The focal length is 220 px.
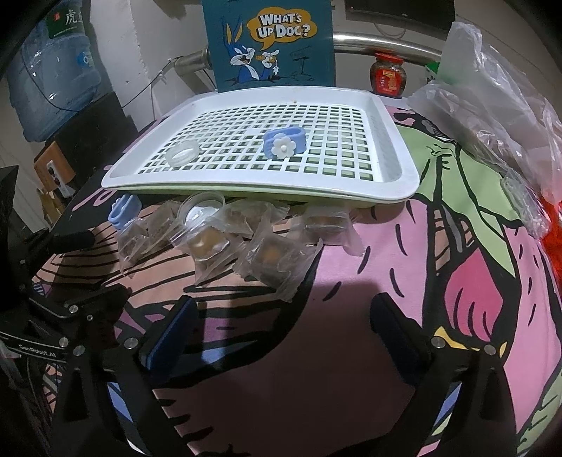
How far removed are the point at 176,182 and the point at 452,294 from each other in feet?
0.68

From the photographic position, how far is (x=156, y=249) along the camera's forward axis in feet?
0.47

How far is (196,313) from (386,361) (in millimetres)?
106

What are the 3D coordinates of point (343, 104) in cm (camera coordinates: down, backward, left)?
(-19.9, -27.5, -9.3)

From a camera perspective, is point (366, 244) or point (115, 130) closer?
point (366, 244)

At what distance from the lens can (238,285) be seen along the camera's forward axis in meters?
0.13

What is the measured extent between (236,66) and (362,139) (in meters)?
0.35

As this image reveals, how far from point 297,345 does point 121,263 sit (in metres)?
0.14

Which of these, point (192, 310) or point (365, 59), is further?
point (365, 59)

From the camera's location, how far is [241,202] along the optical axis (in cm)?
14.6

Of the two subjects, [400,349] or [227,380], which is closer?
[400,349]

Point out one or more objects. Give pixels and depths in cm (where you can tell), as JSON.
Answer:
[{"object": "clear cup", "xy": [204, 211]}, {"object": "red-lidded jar", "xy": [388, 76], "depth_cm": 31.8}, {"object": "clear lid", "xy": [183, 153]}, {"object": "blue flower clip", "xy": [283, 141], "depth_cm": 17.5}, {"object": "water bottle", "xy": [60, 70]}, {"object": "white slotted tray", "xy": [404, 186], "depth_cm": 12.0}]

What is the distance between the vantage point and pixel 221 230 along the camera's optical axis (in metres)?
0.13

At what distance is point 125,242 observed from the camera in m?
0.14

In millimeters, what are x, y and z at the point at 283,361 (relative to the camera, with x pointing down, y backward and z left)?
(65, -99, -1)

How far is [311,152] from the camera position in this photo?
192 mm

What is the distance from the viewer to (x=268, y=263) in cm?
12.3

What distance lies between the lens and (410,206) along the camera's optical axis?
0.501 feet
